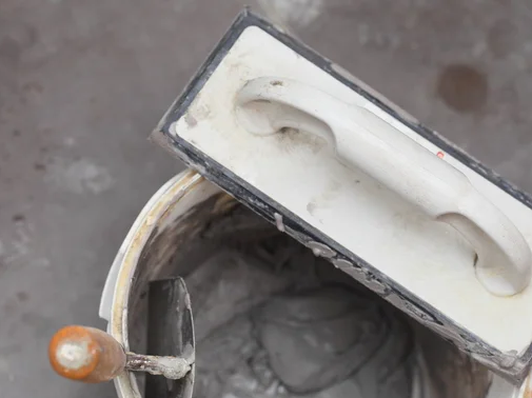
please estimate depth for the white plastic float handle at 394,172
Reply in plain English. Relative to the camera, the white plastic float handle at 394,172 sits at a depth of 0.625 m.
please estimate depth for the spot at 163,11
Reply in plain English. Relative to the camera, the spot at 163,11 sits at a depth of 0.981 m.
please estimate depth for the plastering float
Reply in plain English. Relative to the camera, the plastering float sits at a depth of 0.692 m.
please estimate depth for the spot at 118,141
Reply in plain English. Relative to the camera, the spot at 118,141 sits at a depth of 0.937 m.
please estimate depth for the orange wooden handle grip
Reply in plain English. Relative to the camera, the orange wooden handle grip sits at a depth of 0.584 m.
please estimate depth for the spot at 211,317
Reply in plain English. Relative to the camera, the spot at 211,317 sits at a depth of 0.859 m.
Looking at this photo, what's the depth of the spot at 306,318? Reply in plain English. Along the camera's viewing axis, the spot at 306,318 is 0.871 m out.
